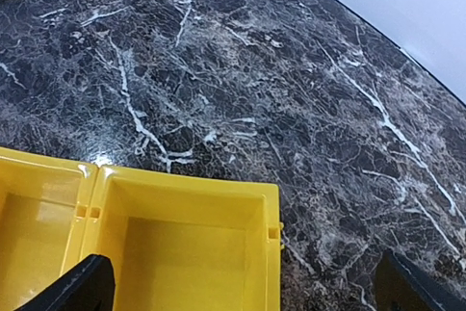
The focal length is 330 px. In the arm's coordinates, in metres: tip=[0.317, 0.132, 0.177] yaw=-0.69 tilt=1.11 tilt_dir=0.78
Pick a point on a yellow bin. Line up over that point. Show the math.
Yellow bin: at (191, 244)
Spot straight below the gripper: (206, 306)
Offset right in the image ~ -0.014 m
Offset up in the image ~ 0.051 m
Image right, in the arm's axes = (cos(yaw), sin(yaw)) = (cos(-0.69), sin(-0.69)) = (0.771, -0.637)
Image up, in the arm's axes = (-sin(yaw), cos(yaw)) = (0.637, 0.771)
Move = offset right * image right + offset up * image up = -0.014 * (0.771, -0.637) + 0.051 * (0.637, 0.771) = (0.022, 0.048) m
Target = tip + move = (0.317, 0.132) + (0.022, 0.048) = (0.339, 0.180) m
Length of the move = sqrt(0.022**2 + 0.048**2) = 0.053 m
Already lined up (within 0.02 m)? 0.053 >= 0.02, so no
